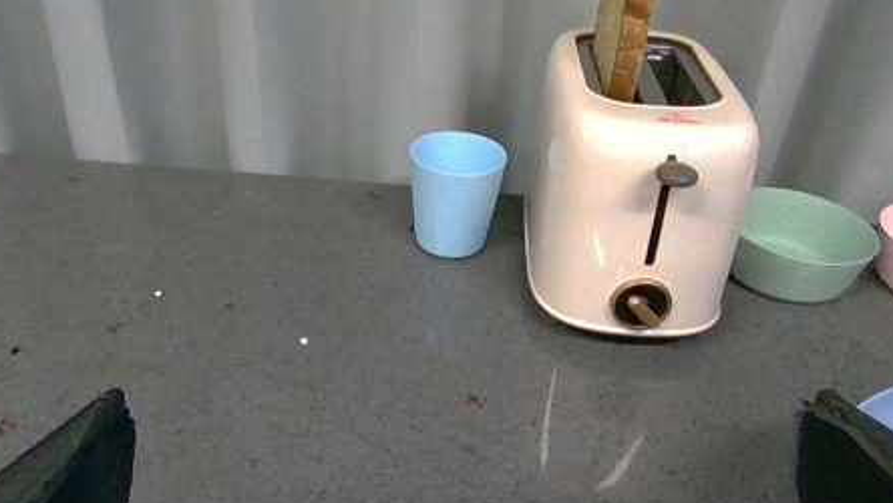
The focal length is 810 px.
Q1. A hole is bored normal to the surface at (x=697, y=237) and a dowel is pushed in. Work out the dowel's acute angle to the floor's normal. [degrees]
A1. 88 deg

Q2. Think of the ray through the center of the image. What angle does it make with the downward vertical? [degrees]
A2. 58 deg

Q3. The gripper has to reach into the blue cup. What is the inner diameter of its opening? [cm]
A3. 6.8 cm

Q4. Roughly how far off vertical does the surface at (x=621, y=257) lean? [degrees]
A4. 1 deg

